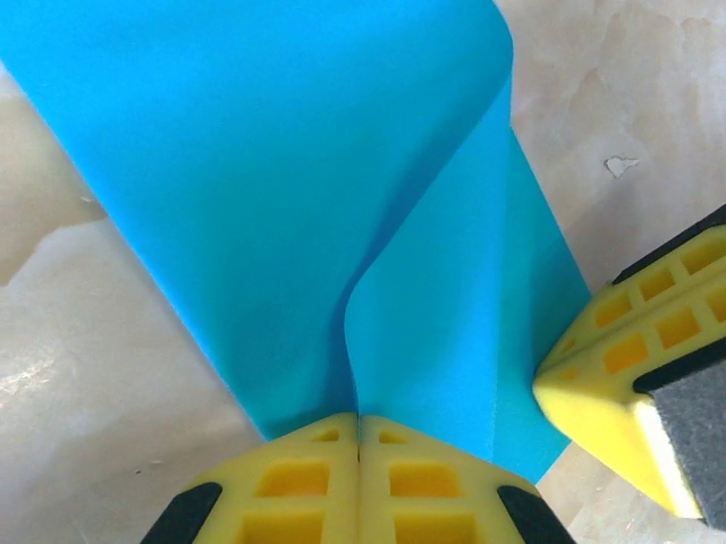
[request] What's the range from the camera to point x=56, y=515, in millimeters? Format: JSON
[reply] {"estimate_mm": 76}
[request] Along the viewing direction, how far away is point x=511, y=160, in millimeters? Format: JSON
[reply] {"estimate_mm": 121}
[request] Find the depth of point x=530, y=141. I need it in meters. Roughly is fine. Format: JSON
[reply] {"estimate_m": 0.12}
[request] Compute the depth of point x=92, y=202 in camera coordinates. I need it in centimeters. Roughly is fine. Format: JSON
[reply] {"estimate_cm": 8}
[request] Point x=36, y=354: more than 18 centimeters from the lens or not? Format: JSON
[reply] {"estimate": false}
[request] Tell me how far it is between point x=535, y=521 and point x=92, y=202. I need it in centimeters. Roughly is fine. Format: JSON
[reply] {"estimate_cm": 9}
